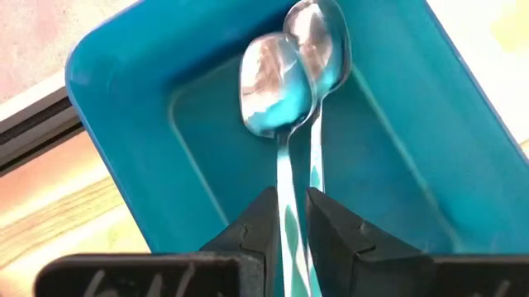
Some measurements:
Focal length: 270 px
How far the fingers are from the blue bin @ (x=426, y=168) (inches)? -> I estimate 3.1in.
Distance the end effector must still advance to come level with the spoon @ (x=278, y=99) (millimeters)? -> The spoon @ (x=278, y=99): 28mm.
